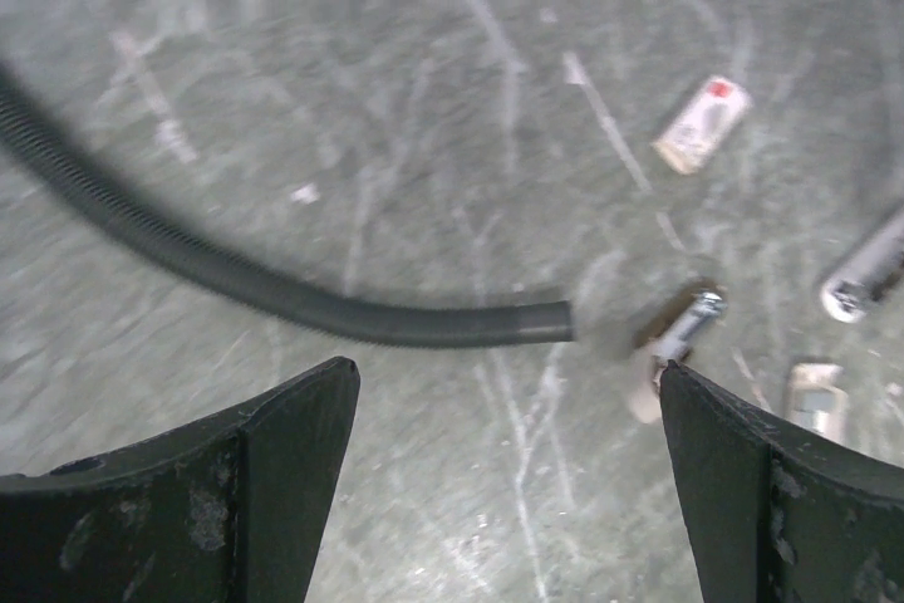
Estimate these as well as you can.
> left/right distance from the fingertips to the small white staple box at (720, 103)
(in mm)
118 millimetres to the right
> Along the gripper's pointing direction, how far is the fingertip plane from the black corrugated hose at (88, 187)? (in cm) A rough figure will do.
14 centimetres
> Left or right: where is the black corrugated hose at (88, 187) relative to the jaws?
left
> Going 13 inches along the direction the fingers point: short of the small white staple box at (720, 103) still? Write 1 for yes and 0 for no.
0
